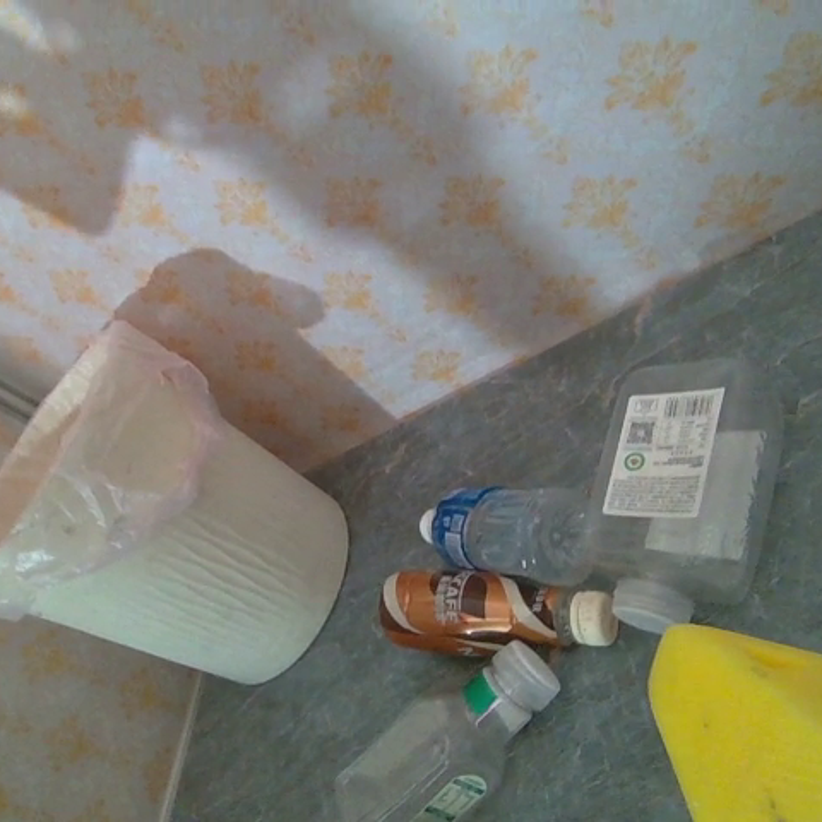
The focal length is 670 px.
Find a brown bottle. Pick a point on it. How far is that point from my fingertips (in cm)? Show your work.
Where the fingertips would meet: pixel (319, 657), depth ≈ 9.3 cm
Brown bottle: pixel (444, 612), depth ≈ 46.1 cm
Forward = object depth − fingertip depth = 46.1 − 9.3 = 36.8 cm
Right of the fingertips ≈ 8.8 cm
Down from the fingertips ≈ 10.8 cm
Distance = √(forward² + right² + down²) = √(36.8² + 8.8² + 10.8²) = 39.3 cm
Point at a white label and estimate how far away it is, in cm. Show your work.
Pixel: (665, 440)
Edges: (618, 442), (709, 460)
Size in pixels = √((709 − 618)² + (460 − 442)²) = 93 px
Real size ≈ 5.6 cm
Distance from the camera = focal length × real size / size in pixels = 670 × 5.6 / 93 = 40.3 cm
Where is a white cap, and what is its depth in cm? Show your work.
Pixel: (593, 624)
Edges: (593, 591), (593, 644)
Size in pixels = 644 − 591 = 53 px
Real size ≈ 3.1 cm
Distance from the camera = focal length × real size / size in pixels = 670 × 3.1 / 53 = 39.2 cm
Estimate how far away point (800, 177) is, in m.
0.457
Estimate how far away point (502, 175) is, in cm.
49.9
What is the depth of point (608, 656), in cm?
41.3
